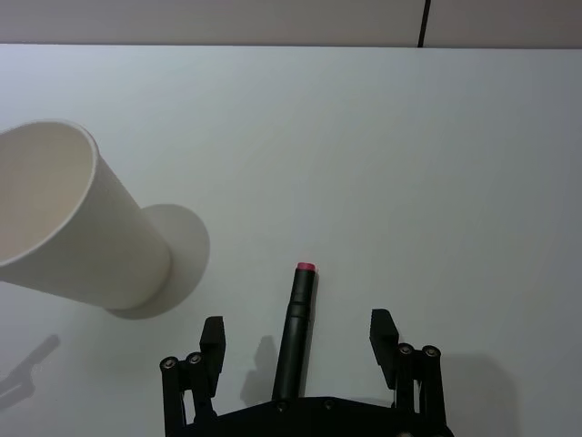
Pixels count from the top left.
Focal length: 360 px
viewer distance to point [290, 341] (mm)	221
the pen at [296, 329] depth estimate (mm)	223
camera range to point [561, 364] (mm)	210
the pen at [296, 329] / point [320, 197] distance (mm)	110
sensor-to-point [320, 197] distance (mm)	288
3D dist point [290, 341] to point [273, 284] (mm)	49
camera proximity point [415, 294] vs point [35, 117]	point [415, 294]
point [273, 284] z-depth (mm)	259
